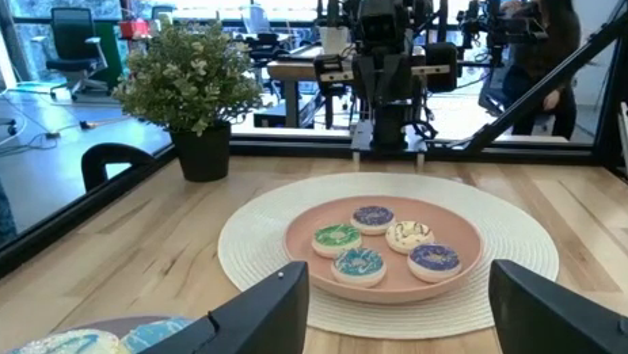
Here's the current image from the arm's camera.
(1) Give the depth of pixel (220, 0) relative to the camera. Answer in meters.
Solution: Approximately 3.812m
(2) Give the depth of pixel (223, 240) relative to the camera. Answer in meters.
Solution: Approximately 0.481m
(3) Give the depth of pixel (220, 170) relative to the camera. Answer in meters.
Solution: Approximately 0.665m
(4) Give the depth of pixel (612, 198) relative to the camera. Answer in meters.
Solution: Approximately 0.557m
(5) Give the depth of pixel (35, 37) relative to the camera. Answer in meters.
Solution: Approximately 4.268m
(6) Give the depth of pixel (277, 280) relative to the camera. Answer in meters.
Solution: Approximately 0.093m
